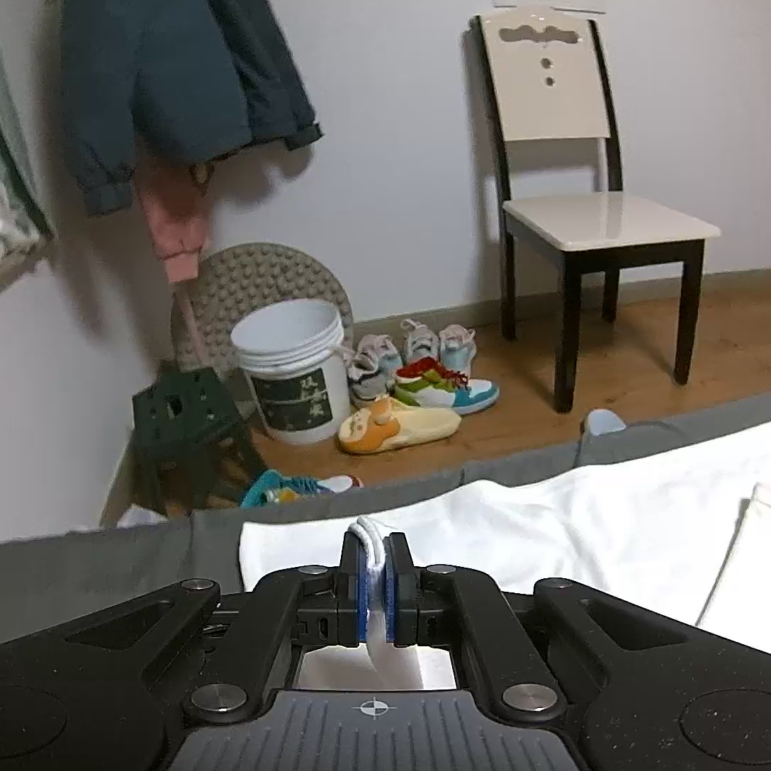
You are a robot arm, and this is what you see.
Q: Estimate the distance from the camera to the white bucket at [286, 344]. I need it in m. Roughly is fine. Number only.
A: 1.11
Q: Looking at the white bucket at [286, 344], how wide is it, in m? Roughly is fine. Number only.
A: 0.21
Q: What's the real length of the white bucket at [286, 344], longest dimension, in m? Roughly is fine. Number only.
A: 0.33
Q: Estimate how far the dark jacket at [171, 42] lies from the white bucket at [286, 344] in the physical scene. I need it in m. Roughly is fine. Number only.
A: 0.66
Q: Let me know the depth of the dark jacket at [171, 42]. I need it in m. Roughly is fine. Number only.
A: 0.72
